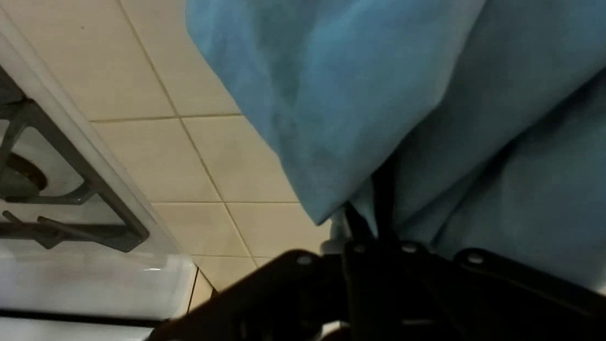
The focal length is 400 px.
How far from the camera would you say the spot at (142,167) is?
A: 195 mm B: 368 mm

B

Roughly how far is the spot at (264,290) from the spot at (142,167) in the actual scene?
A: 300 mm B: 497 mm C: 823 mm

A

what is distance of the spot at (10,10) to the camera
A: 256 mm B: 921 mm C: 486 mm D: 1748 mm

A

